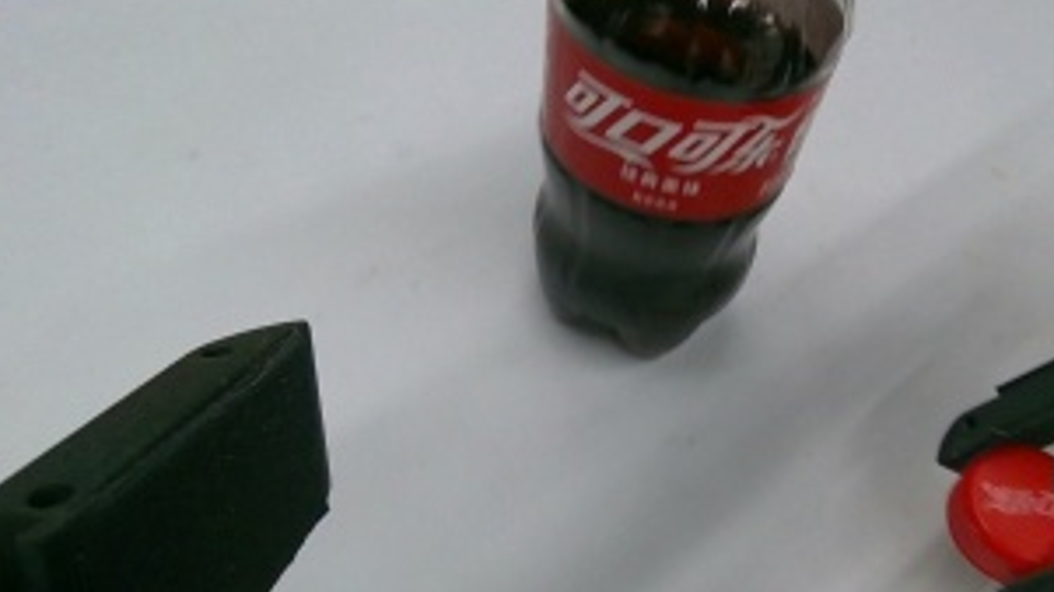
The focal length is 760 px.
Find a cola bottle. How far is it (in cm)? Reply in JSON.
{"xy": [698, 8], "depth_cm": 13.6}
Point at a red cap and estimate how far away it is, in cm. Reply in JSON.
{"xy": [1020, 534], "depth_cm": 16.3}
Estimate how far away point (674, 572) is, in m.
0.191
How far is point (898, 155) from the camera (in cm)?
28.7
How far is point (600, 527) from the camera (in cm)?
19.4
